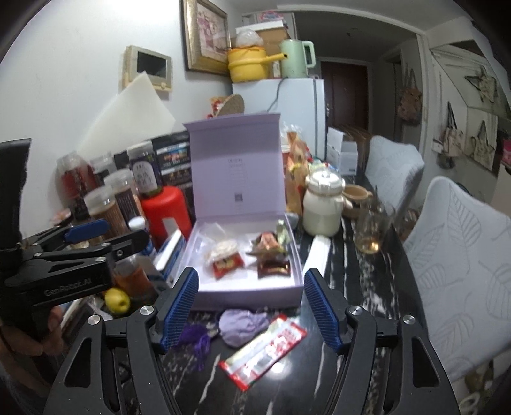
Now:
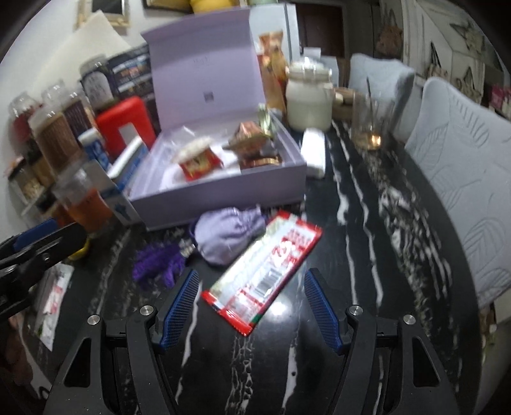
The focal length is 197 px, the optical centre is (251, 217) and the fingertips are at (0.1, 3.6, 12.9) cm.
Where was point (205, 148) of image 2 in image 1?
[232, 254]
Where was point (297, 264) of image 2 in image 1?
[284, 353]
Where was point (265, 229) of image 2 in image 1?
[267, 326]
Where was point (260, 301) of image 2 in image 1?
[256, 372]
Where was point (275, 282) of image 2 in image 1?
[267, 363]
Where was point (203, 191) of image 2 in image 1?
[228, 295]
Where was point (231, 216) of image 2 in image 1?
[245, 317]
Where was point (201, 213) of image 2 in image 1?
[225, 308]
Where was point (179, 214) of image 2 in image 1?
[208, 303]
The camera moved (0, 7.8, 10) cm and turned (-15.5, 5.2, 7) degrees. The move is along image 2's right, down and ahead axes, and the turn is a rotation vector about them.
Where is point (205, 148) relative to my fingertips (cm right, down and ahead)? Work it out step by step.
Same point in image 1: (232, 254)
Lens distortion: too large to triangulate
Estimated depth: about 27.8 cm
Right of the camera: about -6.9 cm
Down from the camera: about -10.4 cm
Offset = (right, down, depth) - fingertips = (-6.9, -10.4, 27.8) - (0.1, 3.6, 12.9) = (-7.0, -14.0, 14.9) cm
Is that point where the fingertips would close? no
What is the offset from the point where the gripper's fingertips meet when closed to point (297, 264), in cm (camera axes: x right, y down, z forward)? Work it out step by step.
Same point in image 1: (284, 353)
Lens distortion: too large to triangulate
Estimated depth: about 18.6 cm
Right of the camera: about 4.5 cm
Down from the camera: about 4.6 cm
Offset = (right, down, depth) - fingertips = (4.5, 4.6, 18.6) - (0.1, 3.6, 12.9) = (4.4, 1.0, 5.7) cm
Is that point where the fingertips would close? no
